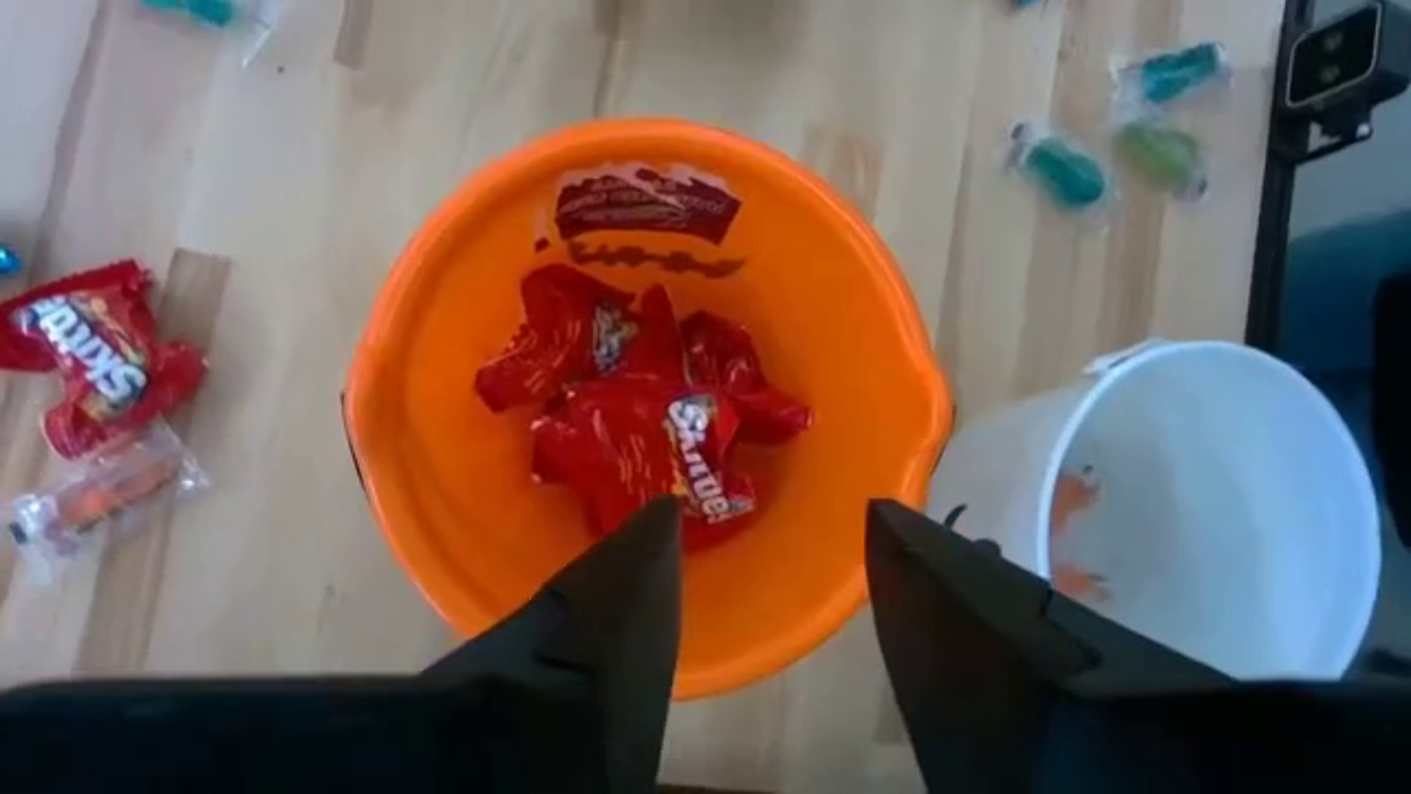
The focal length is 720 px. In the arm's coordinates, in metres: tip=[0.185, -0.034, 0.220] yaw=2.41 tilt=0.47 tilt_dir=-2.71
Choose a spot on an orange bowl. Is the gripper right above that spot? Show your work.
Orange bowl: pixel (419, 331)
Spot straight below the gripper: (640, 484)
Error right in the image ≈ -0.074 m
Error up in the image ≈ 0.046 m
Image right, in the arm's axes = (cos(yaw), sin(yaw)) = (cos(2.41), sin(2.41)) = (-0.744, 0.668)
Image up, in the arm's axes = (-sin(yaw), cos(yaw)) = (-0.668, -0.744)
Move = error right · image right + error up · image up = -0.074 · (-0.744, 0.668) + 0.046 · (-0.668, -0.744) = (0.024, -0.084) m
Goal = tip + move = (0.185, -0.034) + (0.024, -0.084) = (0.209, -0.118) m
Length of the move = √(0.024² + (-0.084)²) = 0.087 m
Lined up (within 0.02 m)? 0.087 ≥ 0.02, so no
